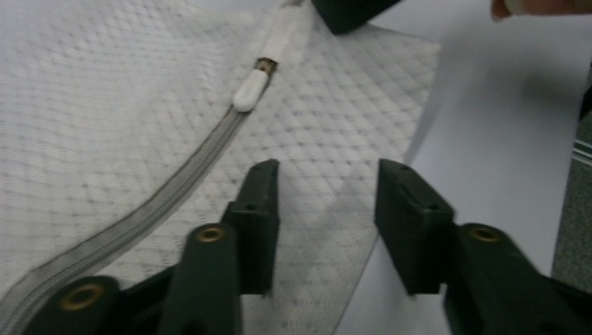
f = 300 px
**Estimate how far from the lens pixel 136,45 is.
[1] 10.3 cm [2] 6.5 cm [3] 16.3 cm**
3

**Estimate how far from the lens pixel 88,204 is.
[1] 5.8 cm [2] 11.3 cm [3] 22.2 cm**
2

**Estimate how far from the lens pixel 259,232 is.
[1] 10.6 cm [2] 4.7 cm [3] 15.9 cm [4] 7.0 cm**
4

